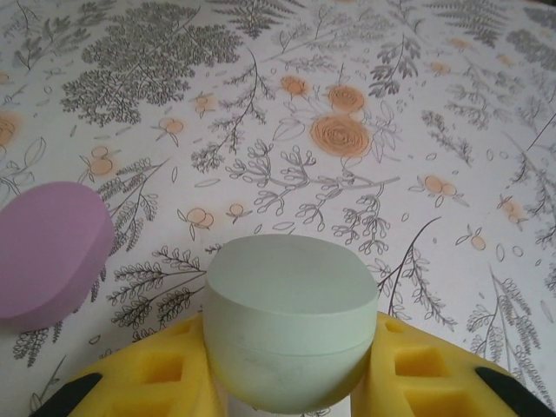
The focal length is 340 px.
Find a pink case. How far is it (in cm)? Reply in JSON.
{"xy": [48, 252], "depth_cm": 12.4}
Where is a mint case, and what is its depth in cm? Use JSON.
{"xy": [291, 322], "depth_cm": 6.0}
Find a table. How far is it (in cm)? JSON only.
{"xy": [347, 130], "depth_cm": 22.3}
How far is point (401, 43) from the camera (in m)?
0.303
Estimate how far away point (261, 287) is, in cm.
6.9
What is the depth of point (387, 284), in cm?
16.3
